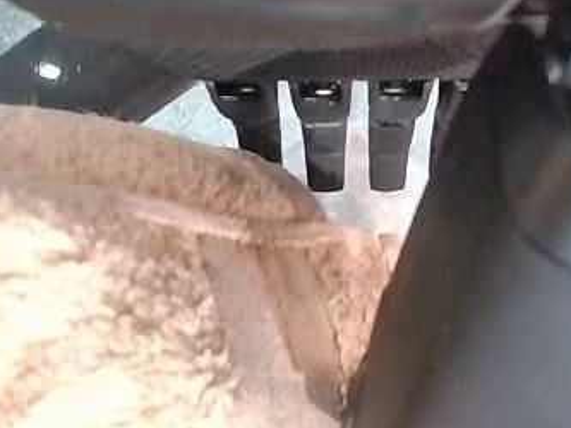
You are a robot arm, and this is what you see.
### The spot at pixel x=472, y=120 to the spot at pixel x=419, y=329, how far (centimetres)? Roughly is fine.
3 centimetres.

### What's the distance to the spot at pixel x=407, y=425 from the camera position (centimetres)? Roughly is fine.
8 centimetres.

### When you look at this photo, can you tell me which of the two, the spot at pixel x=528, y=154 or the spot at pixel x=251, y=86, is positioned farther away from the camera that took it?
The spot at pixel x=251, y=86.

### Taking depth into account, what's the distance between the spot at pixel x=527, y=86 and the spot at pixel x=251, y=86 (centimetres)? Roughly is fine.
8 centimetres.

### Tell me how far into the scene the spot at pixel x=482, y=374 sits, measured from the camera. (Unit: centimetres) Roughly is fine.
6 centimetres.

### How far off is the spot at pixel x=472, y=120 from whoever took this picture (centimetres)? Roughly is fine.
6 centimetres.

